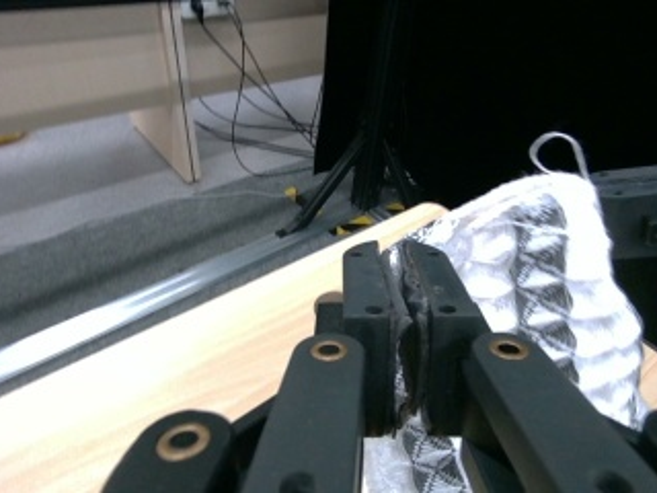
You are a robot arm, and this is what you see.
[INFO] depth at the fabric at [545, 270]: 12 centimetres
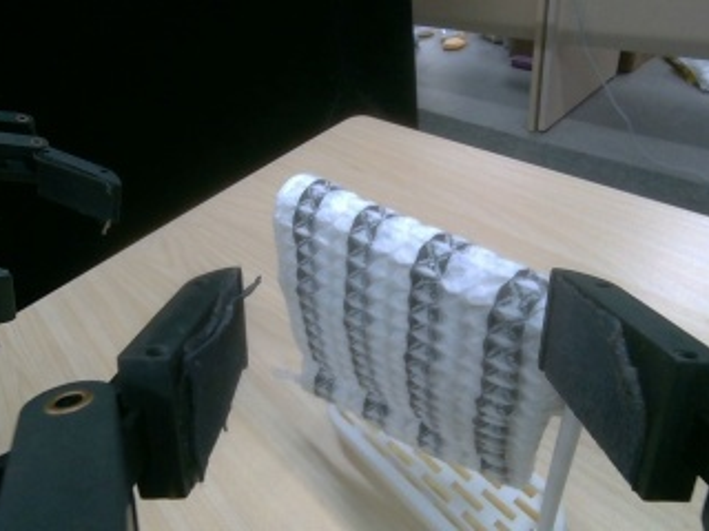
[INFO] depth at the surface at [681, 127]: 164 centimetres
